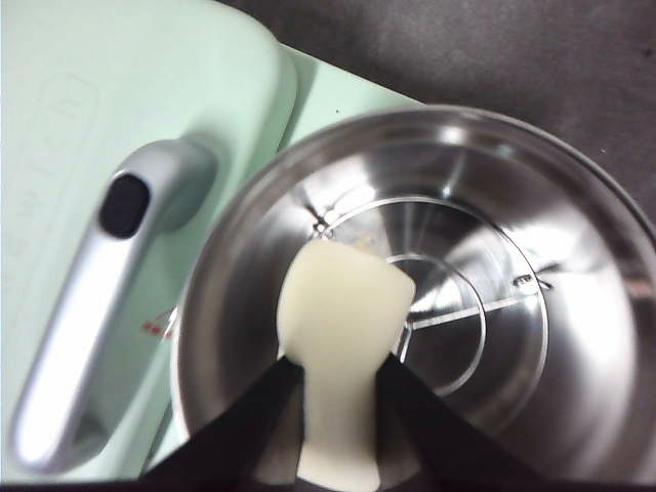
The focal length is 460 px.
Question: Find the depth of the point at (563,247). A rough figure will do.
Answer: 16 centimetres

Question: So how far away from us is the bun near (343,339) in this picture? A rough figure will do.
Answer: 10 centimetres

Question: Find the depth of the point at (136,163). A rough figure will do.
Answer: 16 centimetres

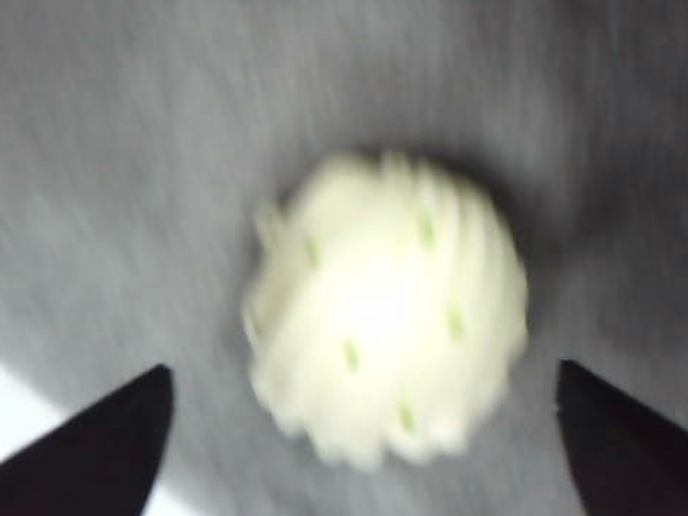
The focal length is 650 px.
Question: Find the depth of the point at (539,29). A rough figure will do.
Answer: 13 centimetres

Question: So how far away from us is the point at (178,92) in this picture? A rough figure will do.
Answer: 14 centimetres

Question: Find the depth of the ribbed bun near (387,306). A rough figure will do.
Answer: 12 centimetres

